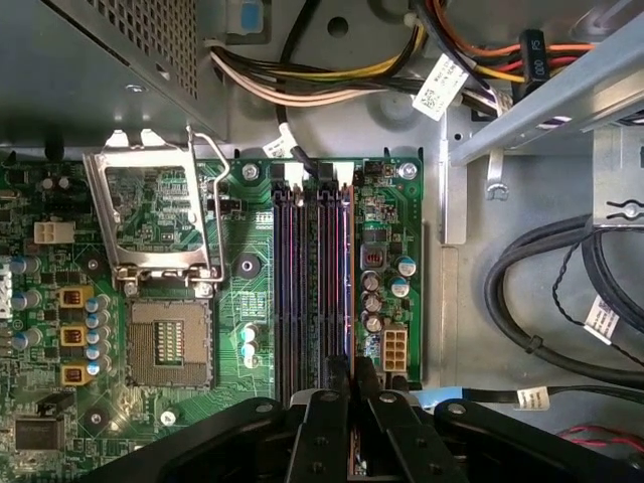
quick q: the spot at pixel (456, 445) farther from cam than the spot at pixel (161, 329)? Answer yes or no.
no
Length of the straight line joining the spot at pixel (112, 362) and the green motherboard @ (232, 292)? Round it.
approx. 7 cm
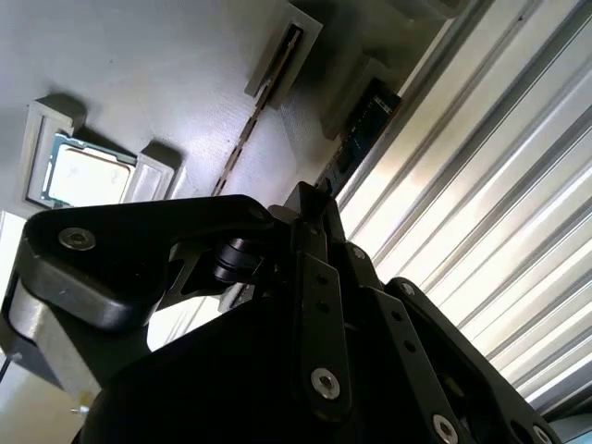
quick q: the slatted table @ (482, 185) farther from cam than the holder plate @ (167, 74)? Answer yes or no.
yes
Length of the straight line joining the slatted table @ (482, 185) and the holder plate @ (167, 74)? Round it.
approx. 16 cm
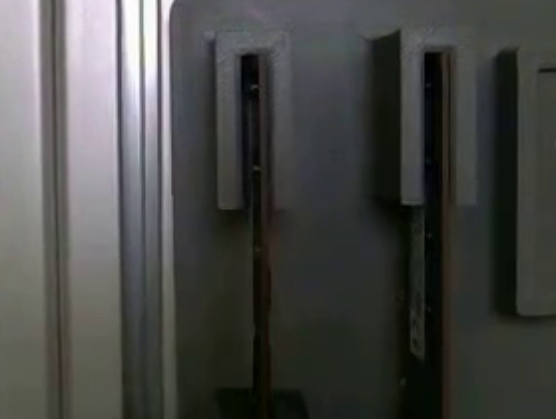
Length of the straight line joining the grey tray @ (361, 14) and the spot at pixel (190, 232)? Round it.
approx. 6 cm
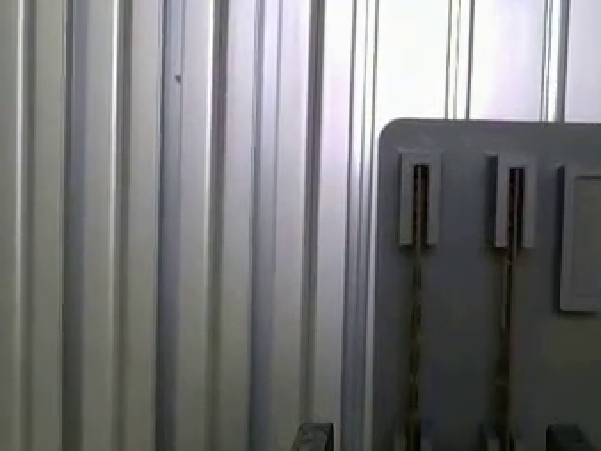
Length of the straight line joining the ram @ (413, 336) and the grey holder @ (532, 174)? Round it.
approx. 8 cm
